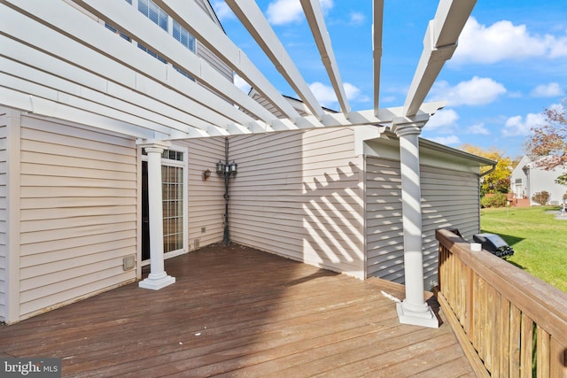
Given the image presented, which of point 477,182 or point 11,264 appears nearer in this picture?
point 11,264

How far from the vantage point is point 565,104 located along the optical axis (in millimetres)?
13234

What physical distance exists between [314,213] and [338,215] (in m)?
0.52

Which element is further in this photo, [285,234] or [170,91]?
[285,234]

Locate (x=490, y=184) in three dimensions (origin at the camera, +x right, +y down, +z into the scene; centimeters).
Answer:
(1804, -39, 2288)

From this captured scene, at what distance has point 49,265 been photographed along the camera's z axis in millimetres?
2957

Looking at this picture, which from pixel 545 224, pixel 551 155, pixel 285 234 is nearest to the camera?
pixel 285 234

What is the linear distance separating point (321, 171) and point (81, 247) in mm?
3592

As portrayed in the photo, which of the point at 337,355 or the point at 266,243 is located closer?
the point at 337,355

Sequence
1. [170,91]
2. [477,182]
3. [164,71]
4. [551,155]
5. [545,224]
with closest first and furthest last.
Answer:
[164,71] < [170,91] < [477,182] < [545,224] < [551,155]

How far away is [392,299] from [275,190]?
9.85 feet

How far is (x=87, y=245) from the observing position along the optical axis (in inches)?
131

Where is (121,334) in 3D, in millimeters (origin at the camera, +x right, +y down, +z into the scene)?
(-1498, 1346, 2430)

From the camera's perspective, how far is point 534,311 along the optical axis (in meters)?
1.13

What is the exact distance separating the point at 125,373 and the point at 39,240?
6.49 ft

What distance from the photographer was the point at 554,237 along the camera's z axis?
8.77 metres

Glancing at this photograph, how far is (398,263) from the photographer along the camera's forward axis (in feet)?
15.1

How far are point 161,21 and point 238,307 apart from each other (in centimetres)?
516

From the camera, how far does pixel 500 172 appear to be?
21938mm

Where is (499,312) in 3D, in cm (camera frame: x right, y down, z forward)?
(126, 72, 153)

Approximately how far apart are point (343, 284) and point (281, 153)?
274cm

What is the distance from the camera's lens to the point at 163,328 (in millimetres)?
2518

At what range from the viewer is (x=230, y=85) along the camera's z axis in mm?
2279
